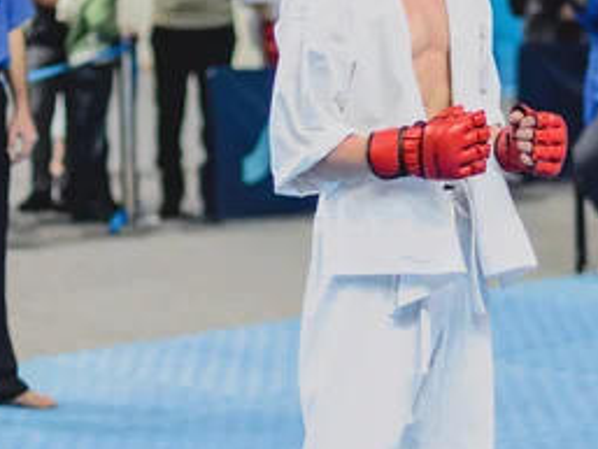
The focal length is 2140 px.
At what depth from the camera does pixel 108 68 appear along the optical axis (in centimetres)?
1096

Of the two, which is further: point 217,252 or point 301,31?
point 217,252

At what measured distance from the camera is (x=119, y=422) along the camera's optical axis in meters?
6.71

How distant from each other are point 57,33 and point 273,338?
344 centimetres

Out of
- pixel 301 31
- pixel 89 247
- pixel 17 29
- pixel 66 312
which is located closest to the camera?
pixel 301 31

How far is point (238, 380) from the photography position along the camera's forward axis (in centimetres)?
735

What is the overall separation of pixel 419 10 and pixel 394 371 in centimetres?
69

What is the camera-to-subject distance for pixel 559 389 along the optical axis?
7086mm

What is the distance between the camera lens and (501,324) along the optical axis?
8293mm

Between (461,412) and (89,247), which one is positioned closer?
(461,412)

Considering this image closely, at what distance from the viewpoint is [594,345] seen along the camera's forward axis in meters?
7.83

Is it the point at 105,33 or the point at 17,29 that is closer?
the point at 17,29

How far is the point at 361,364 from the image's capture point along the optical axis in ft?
13.2

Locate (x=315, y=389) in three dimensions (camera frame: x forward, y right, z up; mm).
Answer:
(4074, 31, -314)

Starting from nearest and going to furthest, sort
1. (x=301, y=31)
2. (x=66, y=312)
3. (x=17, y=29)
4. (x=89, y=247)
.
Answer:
(x=301, y=31) → (x=17, y=29) → (x=66, y=312) → (x=89, y=247)

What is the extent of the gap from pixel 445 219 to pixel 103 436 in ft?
8.79

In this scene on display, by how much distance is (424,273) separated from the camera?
4.00m

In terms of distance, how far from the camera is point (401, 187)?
159 inches

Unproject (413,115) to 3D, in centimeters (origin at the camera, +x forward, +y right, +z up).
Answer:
(406, 22, 21)

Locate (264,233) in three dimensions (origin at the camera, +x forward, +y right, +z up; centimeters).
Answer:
(1066, -17, -5)

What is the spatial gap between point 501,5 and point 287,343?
10.3m

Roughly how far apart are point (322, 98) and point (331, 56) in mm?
81

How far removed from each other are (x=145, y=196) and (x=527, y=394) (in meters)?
5.43
